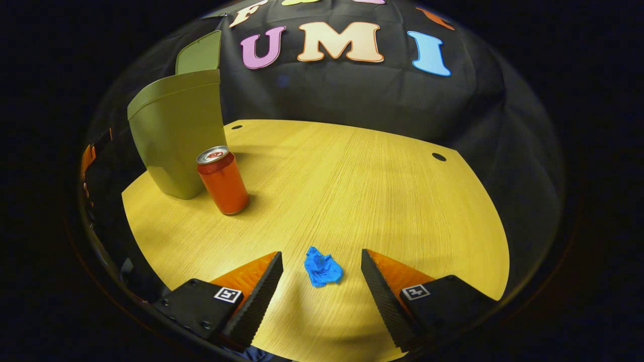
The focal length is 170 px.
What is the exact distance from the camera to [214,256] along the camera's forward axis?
0.184 m

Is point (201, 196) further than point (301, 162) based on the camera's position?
No

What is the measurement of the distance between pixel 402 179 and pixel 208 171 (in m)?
0.368

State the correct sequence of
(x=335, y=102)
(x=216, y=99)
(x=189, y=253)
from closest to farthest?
(x=189, y=253), (x=216, y=99), (x=335, y=102)

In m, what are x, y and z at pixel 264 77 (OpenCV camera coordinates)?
(-0.268, -0.652, 0.561)

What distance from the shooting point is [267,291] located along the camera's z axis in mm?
98

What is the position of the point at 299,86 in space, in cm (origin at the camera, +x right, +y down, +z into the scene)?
(-9.1, -54.5, 56.5)

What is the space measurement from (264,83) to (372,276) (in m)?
0.895

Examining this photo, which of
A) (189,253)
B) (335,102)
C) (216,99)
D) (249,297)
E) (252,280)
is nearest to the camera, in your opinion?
(249,297)

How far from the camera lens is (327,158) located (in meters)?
0.403

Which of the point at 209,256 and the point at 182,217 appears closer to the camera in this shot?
the point at 209,256

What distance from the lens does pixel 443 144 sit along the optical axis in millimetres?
534

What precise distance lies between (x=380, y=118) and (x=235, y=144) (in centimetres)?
55.8

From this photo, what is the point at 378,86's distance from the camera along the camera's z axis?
1.552 ft

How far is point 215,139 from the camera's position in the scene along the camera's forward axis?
0.285 m

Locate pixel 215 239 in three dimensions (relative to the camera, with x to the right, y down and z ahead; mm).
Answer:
(-158, 73, 205)

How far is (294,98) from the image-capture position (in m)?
0.616

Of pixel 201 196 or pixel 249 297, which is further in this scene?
pixel 201 196

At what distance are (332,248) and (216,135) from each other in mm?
342

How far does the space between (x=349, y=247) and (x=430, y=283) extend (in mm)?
147

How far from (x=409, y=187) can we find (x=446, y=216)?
10.7cm

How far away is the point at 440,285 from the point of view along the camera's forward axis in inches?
2.56

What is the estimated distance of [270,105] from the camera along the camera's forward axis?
67.3 centimetres
